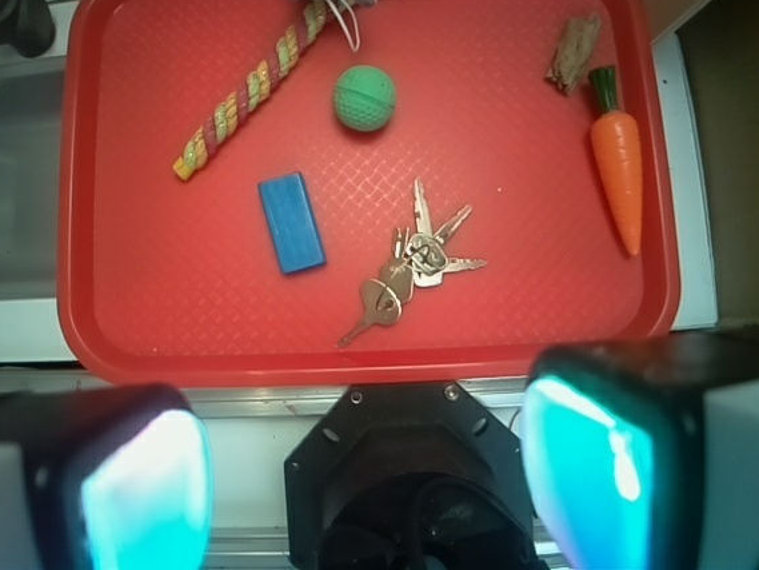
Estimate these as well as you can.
### width of the green ball?
approximately 4 cm

### How much distance lies between the blue block @ x=291, y=223 and the carrot @ x=616, y=166, point to point?
approximately 23 cm

### Kindly provide the distance between the red tray @ x=139, y=318 and the brown scrap @ x=575, y=52.
approximately 36 cm

